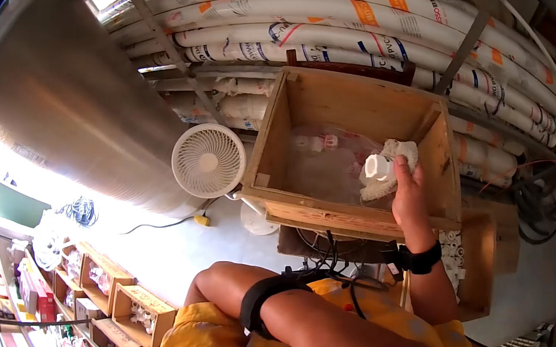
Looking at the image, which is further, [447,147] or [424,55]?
[424,55]

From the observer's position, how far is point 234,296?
0.639ft

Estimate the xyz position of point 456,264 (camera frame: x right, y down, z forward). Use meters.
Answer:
(0.737, 0.374, 0.663)

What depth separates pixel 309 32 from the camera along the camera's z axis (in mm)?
621

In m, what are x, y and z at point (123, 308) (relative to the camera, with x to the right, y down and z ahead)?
(-1.045, 0.857, 1.022)

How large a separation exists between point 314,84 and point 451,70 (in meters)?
0.456

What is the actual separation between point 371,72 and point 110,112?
979 millimetres

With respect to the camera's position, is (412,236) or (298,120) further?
(298,120)

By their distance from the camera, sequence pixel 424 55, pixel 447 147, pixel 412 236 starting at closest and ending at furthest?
pixel 412 236
pixel 447 147
pixel 424 55

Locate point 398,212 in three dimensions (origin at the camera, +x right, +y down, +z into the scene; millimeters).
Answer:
(179, 58, 299)

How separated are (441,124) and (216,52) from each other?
2.600 ft

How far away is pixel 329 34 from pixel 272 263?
119.7cm

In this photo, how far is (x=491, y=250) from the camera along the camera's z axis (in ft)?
1.681

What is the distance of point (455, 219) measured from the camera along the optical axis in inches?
12.08

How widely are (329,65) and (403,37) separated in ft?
0.895

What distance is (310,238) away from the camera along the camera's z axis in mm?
847

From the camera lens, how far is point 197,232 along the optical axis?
1.372m

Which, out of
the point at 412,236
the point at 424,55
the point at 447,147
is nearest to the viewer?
the point at 412,236

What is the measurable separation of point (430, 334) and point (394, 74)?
0.681m

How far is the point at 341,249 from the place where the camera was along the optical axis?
2.644 feet

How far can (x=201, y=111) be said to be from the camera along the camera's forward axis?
125.7 cm

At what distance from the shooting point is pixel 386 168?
1.037 feet
